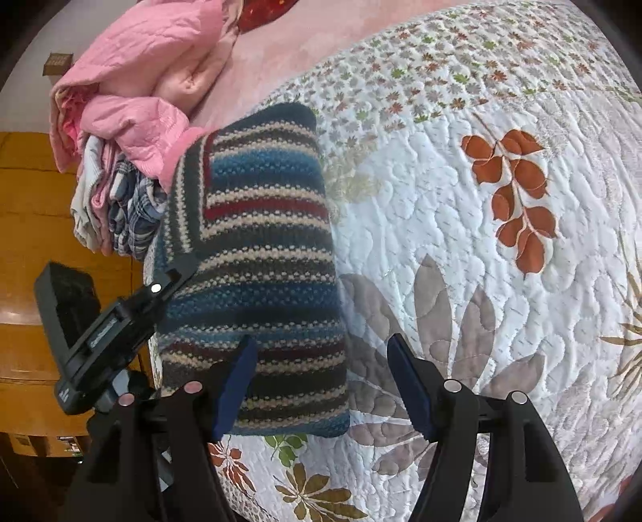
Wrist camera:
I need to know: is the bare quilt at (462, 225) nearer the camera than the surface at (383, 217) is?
Yes
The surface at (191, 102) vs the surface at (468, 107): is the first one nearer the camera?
No
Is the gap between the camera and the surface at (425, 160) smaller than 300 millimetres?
Yes
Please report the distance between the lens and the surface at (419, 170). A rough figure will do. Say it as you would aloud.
One hundred fifty-nine millimetres
